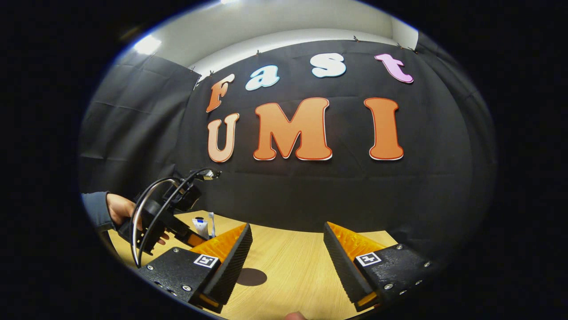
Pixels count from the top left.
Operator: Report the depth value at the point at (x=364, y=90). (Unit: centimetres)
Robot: Around 43.0 centimetres.
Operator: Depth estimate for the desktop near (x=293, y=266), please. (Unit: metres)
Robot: I'd say 0.305 metres.
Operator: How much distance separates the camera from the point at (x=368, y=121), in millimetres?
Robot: The camera is 435 millimetres from the point at (x=368, y=121).
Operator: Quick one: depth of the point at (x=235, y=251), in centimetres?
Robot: About 8.7 centimetres from the camera.
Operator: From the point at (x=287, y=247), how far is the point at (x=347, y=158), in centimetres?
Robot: Best guess: 42.5 centimetres.
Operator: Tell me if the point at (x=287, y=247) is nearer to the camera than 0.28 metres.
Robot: no
